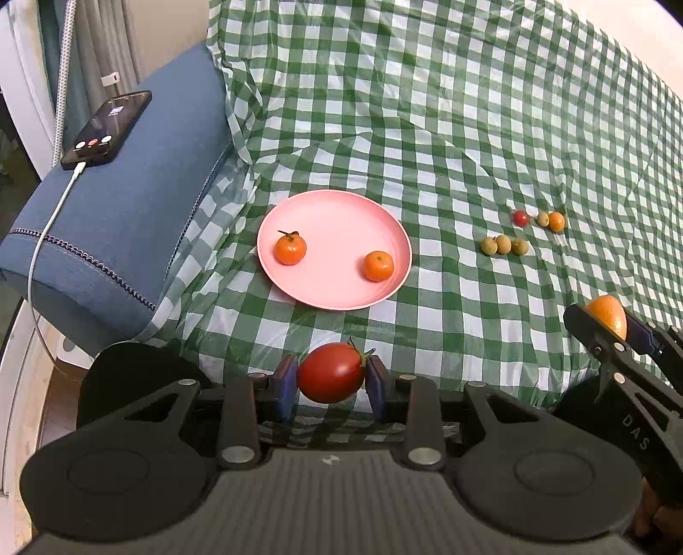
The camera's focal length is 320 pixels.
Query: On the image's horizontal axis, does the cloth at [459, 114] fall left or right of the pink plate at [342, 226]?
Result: right
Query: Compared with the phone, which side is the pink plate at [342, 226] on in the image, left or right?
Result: right
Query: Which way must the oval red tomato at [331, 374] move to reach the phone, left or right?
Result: left
